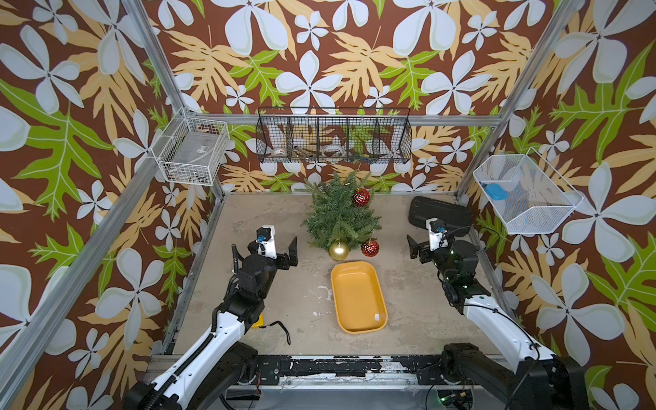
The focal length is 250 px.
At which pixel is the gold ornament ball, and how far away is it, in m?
(339, 250), 0.730 m
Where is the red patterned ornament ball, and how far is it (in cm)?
(361, 197), 73.5 cm
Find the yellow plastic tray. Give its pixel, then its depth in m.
(360, 309), 0.858 m
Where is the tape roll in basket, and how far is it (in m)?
(338, 149), 0.995 m
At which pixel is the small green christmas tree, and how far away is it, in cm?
(332, 215), 78.2 cm
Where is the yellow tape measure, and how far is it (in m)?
(288, 337), 0.816 m
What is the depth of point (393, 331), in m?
0.835
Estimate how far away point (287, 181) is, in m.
1.219
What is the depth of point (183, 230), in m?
0.965
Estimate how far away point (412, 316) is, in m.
0.865
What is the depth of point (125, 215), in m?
0.635
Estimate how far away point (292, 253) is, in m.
0.719
